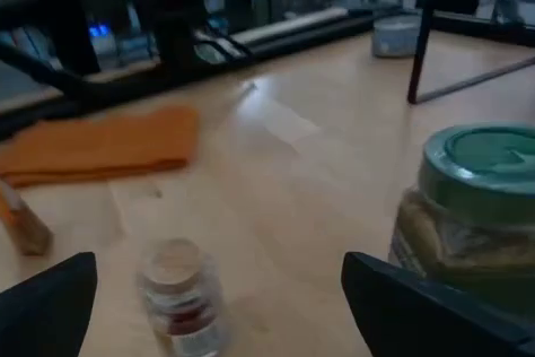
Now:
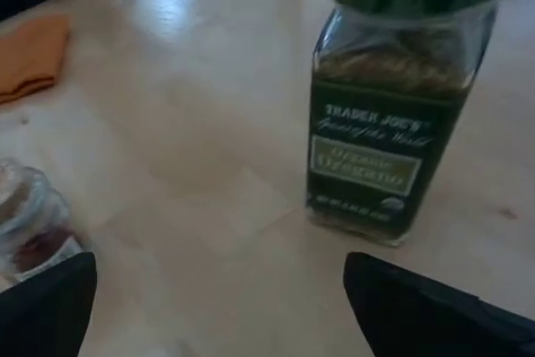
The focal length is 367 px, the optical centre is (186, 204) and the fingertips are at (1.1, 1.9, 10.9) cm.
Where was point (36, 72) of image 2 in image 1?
[172, 154]
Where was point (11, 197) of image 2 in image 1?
[190, 272]
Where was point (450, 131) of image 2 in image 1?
out of view
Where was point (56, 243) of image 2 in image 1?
[210, 317]
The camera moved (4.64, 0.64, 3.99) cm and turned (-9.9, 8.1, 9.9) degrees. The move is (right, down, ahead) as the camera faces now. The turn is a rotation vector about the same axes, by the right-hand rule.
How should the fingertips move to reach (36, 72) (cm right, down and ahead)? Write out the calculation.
Same point in image 1: (172, 154)
Lens distortion: small
Without the rotation = (172, 154) rotated by (9.9, -8.1, -9.9) degrees = (103, 94)
Parallax in x = 103 - 36 = 67 px
Pixels from centre = 103 - 186 = -83 px
Depth = (focal length * move right - pixels from centre * move ahead) / parallax = (367 * 4.64 - (-83) * 3.99) / 67 = (1702.88 - (-331.17)) / 67 = 2034.05 / 67 = 30.4 cm
Right of the camera ≈ -12.5 cm
Down from the camera ≈ -11.0 cm
From the fingertips = (right, down, depth) - fingertips = (-12.5, -11.0, 30.4) - (1.1, 1.9, 10.9) = (-13.6, -12.9, 19.5) cm
Between the fingers? no
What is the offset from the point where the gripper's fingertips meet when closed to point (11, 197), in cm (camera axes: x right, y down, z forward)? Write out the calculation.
Same point in image 1: (190, 272)
Lens distortion: small
Without the rotation = (190, 272) rotated by (9.9, -8.1, -9.9) degrees = (144, 211)
Parallax in x = 144 - 11 = 133 px
Pixels from centre = 144 - 186 = -42 px
Depth = (focal length * move right - pixels from centre * move ahead) / parallax = (367 * 4.64 - (-42) * 3.99) / 133 = (1702.88 - (-167.58)) / 133 = 1870.46 / 133 = 14.1 cm
Right of the camera = (x - centre x) * depth / focal length = (11 - 186) * 14.1 / 367 = -6.7 cm
Down from the camera = (y - centre y) * depth / focal length = (197 - 204) * 14.1 / 367 = -0.3 cm
From the fingertips = (right, down, depth) - fingertips = (-6.7, -0.3, 14.1) - (1.1, 1.9, 10.9) = (-7.8, -2.2, 3.2) cm
Between the fingers? no
